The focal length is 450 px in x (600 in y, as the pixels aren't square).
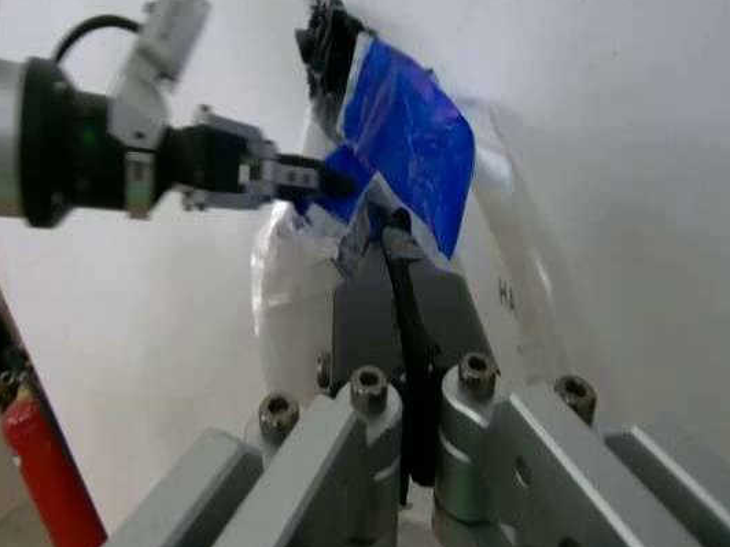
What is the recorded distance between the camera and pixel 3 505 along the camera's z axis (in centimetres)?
184.3

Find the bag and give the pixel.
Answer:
(408, 133)

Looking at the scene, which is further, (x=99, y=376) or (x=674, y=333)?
(x=99, y=376)

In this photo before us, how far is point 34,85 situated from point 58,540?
0.989m

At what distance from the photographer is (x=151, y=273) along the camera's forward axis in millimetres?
660

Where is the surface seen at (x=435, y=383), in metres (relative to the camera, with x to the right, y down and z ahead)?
(0.015, 0.018, 0.097)

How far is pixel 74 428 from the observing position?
2.760 ft

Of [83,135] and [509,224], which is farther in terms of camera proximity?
[509,224]

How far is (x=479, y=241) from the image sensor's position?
412 mm

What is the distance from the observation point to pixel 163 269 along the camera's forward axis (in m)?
0.648

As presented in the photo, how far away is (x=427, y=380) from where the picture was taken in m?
0.098

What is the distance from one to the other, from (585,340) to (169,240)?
0.541 m

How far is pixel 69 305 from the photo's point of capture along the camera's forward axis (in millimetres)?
752

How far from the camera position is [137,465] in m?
0.794

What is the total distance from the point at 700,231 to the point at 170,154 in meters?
0.443

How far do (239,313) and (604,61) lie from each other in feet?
1.579

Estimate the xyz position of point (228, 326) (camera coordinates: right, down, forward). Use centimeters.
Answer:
(-19.6, 5.7, 63.1)

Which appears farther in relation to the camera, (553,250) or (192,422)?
(192,422)
